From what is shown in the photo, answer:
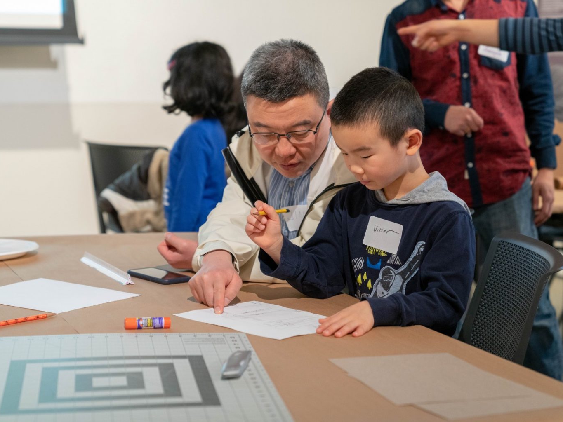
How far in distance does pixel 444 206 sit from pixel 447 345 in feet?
1.05

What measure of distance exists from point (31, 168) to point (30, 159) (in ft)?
0.16

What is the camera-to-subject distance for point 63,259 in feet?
5.67

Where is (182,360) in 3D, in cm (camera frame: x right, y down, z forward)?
(-15, 23, 98)

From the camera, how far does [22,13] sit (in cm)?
339

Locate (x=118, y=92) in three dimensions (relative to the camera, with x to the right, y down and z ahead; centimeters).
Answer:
(-94, -69, 374)

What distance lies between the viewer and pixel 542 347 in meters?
2.12

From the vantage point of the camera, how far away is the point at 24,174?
11.9 feet

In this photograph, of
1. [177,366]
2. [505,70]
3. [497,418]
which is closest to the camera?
[497,418]

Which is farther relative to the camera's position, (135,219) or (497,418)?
(135,219)

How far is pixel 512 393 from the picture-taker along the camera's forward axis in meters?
0.87

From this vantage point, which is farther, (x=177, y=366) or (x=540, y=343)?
(x=540, y=343)

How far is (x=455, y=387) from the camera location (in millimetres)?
885

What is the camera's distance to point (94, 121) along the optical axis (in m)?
3.72

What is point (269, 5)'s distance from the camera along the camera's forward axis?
3979mm

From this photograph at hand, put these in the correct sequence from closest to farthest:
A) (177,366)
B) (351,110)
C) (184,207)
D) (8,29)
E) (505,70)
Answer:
(177,366) < (351,110) < (505,70) < (184,207) < (8,29)

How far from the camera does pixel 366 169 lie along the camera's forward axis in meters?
1.28

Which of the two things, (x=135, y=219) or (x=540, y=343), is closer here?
(x=540, y=343)

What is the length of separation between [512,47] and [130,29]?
247cm

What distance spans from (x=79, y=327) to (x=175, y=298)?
253 millimetres

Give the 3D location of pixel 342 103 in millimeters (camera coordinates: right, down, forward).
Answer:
(126, -221, 1317)

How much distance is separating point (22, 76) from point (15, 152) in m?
0.42

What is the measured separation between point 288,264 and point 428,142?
1.04 m
